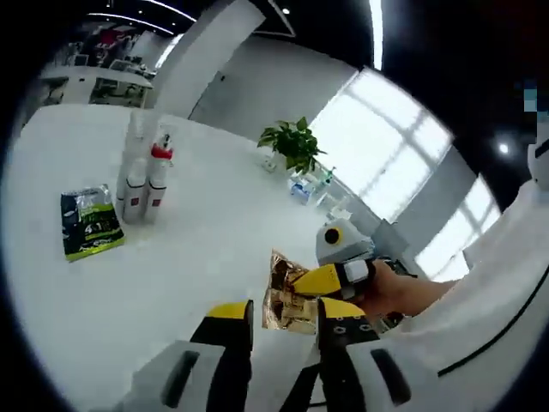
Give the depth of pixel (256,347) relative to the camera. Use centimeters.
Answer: about 22.4 cm
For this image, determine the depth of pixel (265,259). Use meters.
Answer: about 0.411 m
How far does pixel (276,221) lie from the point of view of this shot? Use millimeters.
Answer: about 604 mm
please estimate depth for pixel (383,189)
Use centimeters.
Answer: about 209.7 cm
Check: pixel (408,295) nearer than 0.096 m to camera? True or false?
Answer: false
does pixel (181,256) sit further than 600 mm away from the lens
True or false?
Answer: false
